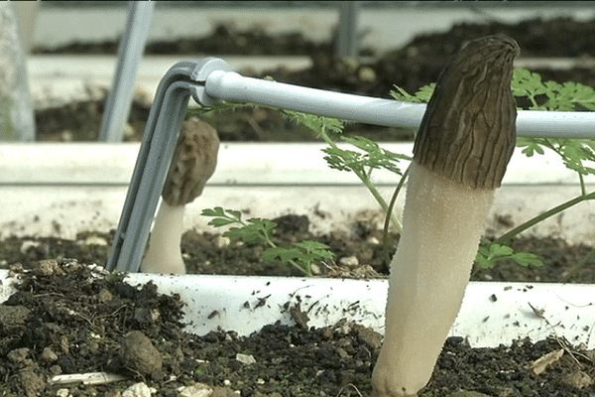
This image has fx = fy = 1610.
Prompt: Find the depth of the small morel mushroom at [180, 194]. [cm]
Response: 82.5 cm from the camera.

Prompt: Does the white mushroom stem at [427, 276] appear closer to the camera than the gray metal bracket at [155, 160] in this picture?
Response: yes

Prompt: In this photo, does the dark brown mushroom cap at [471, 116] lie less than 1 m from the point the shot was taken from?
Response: yes

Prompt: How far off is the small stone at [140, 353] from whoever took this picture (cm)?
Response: It's 64.5 cm away.

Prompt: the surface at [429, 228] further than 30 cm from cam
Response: yes

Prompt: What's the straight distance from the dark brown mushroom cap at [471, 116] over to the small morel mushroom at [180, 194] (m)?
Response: I get 0.279 m.

